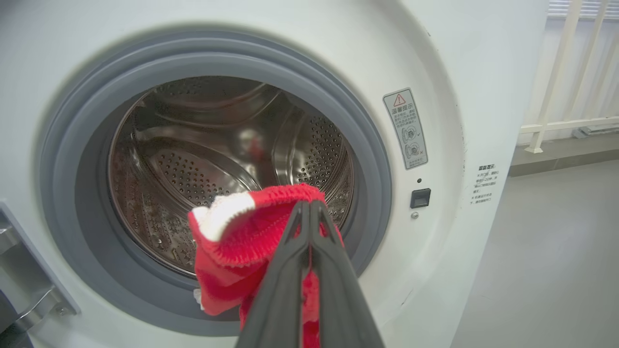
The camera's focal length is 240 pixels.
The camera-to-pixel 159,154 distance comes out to 21 inches.
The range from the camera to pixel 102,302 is 9 inches.
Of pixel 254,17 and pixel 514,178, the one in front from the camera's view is pixel 254,17.
